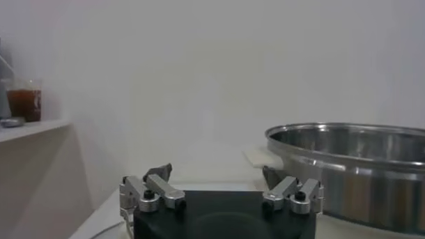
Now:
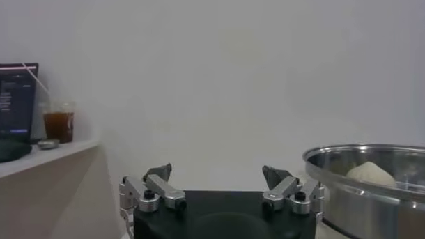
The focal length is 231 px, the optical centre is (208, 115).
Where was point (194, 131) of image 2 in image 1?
[168, 111]
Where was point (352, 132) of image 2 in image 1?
[319, 114]
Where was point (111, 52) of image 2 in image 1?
[80, 28]
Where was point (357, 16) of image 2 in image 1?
[328, 1]
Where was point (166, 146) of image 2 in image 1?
[140, 126]
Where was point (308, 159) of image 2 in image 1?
[271, 136]
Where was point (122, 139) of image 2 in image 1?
[94, 119]
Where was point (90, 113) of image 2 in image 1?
[60, 92]
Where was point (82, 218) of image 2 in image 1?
[53, 199]
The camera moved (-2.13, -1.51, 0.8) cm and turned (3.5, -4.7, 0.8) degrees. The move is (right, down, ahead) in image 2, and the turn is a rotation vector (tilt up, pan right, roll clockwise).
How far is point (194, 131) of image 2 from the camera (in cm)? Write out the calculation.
In image 1: (168, 111)
Lens distortion: small
Corrected for the turn = (168, 111) rotated by (-3.5, 4.7, -0.8) degrees = (187, 126)
Parallax in x = 187 − 194 = -7 px, too small to triangulate
Estimated depth ≈ 69.5 cm
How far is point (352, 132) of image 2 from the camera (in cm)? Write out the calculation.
In image 1: (319, 114)
Lens distortion: small
Corrected for the turn = (319, 114) rotated by (-3.5, 4.7, -0.8) degrees = (344, 127)
Parallax in x = 344 − 352 = -8 px, too small to triangulate
Estimated depth ≈ 65.1 cm
